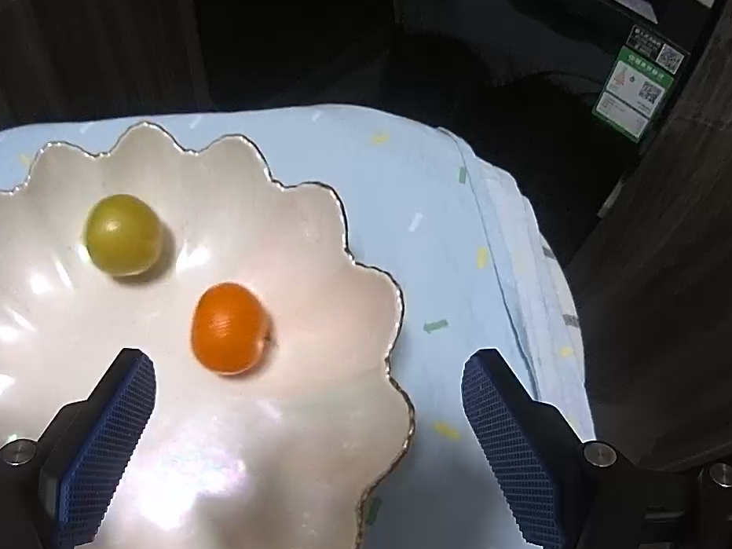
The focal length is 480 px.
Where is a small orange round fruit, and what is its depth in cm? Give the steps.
Pixel: (229, 318)
Endpoints: (217, 372), (242, 286)
Size in the image = √((242 - 217)² + (372 - 286)²) = 90 px
Real size ≈ 4.6 cm
Depth = focal length · real size / size in the image = 480 · 4.6 / 90 = 24.5 cm
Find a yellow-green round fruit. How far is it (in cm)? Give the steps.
Pixel: (125, 229)
Endpoints: (124, 194), (124, 276)
Size in the image = 276 - 194 = 82 px
Real size ≈ 4.6 cm
Depth = focal length · real size / size in the image = 480 · 4.6 / 82 = 26.9 cm
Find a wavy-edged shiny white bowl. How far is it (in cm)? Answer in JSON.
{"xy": [233, 514], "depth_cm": 20.2}
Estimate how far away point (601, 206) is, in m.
0.361
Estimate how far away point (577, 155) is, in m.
0.353
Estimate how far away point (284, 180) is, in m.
0.336
